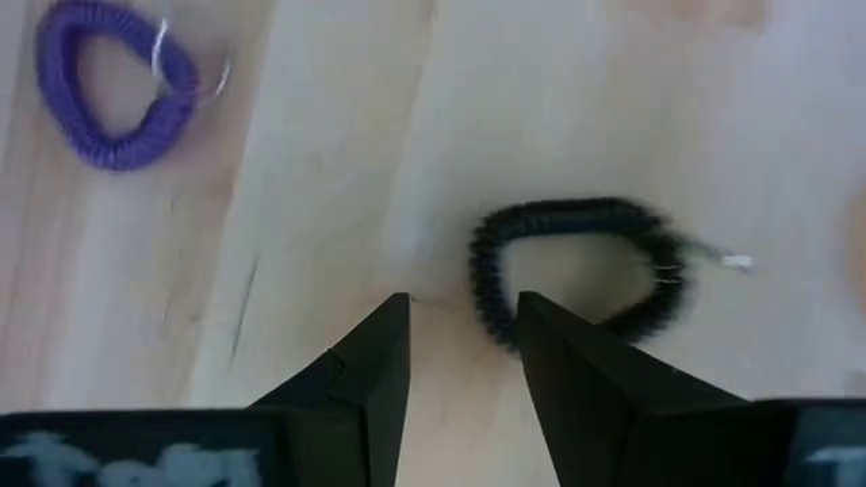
Which way should the camera turn, left or right, for the purple spring keychain located at (x=98, y=22) to still be visible after whatever is at the centre of the current view has left the frame?
Left.
Which border of the frame, right or left, lies nearest the black spring keychain located at (x=614, y=217)?
Right.
If this photo were rotated 90 degrees counterclockwise, would the purple spring keychain located at (x=98, y=22) be above or below the black spring keychain located at (x=614, y=217)?
Below.
